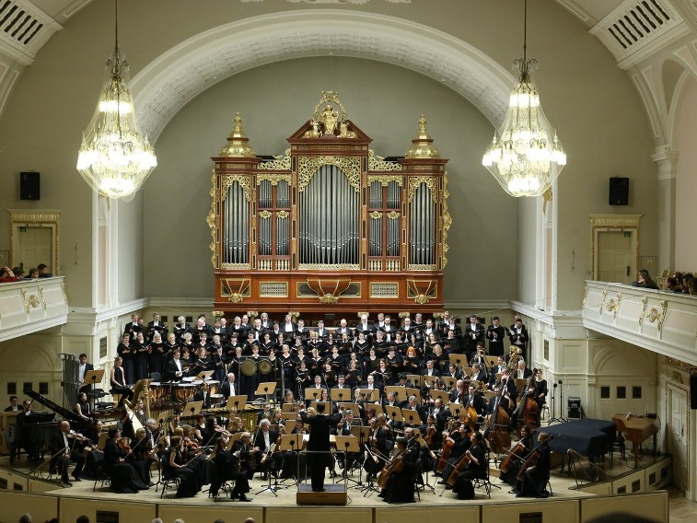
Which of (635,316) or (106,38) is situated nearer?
(635,316)

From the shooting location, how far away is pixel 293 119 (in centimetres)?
2212

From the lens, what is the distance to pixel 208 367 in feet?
57.5

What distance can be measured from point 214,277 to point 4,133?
18.5 feet

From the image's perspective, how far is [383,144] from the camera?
2214cm

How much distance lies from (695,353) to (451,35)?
8544 mm

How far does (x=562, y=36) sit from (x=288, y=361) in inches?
334

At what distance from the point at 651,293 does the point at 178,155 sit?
12151 millimetres

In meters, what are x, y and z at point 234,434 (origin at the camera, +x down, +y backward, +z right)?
(2.69, -14.07, -1.78)

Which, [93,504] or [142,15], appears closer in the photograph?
[93,504]

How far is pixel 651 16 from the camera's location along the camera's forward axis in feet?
51.0

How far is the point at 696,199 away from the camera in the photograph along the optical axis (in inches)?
669

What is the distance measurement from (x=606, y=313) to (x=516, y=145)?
5.57 m

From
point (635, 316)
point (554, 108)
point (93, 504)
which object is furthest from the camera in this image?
point (554, 108)

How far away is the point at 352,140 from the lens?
819 inches

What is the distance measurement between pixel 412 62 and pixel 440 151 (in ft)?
7.66

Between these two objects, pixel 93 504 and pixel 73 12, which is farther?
pixel 73 12

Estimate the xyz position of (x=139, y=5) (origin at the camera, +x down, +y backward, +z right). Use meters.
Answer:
(-5.20, -18.34, -4.25)

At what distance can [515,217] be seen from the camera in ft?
73.0

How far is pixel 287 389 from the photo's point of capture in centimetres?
1833

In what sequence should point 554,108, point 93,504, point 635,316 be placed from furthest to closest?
point 554,108, point 635,316, point 93,504

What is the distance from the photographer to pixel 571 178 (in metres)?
18.1

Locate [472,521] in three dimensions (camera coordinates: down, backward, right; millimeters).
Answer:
(3533, -12251, 1688)
